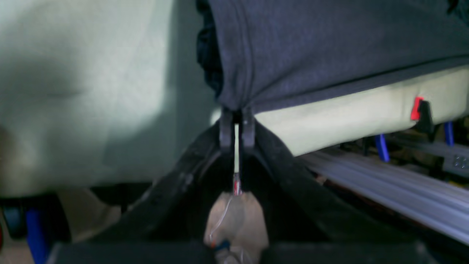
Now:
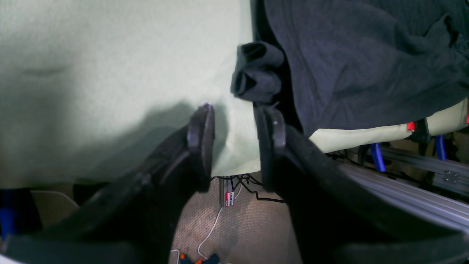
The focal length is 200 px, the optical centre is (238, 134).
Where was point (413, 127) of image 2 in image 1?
[418, 116]
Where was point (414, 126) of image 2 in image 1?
[418, 116]
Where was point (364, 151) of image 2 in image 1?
[367, 141]
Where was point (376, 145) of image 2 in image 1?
[380, 136]
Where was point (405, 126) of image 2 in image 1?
[408, 116]
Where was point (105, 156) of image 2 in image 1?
[123, 157]
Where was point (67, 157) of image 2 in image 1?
[91, 159]
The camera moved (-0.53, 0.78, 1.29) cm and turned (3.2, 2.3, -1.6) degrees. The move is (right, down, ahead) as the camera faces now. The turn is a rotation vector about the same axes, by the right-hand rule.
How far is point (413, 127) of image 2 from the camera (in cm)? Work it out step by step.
Same point in image 1: (418, 116)
Lens distortion: small
With the camera's turn undone = (418, 116) rotated by (-3.2, -2.3, 1.6) degrees = (404, 132)
Shift in x = 404 - 413 = -9 px, too small to triangulate
Estimated depth ≈ 28.4 cm
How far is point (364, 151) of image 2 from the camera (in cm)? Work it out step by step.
Same point in image 1: (367, 141)
Lens distortion: small
With the camera's turn undone = (367, 141) rotated by (-3.2, -2.3, 1.6) degrees = (356, 155)
Shift in x = 356 - 364 = -8 px, too small to triangulate
Estimated depth ≈ 35.6 cm
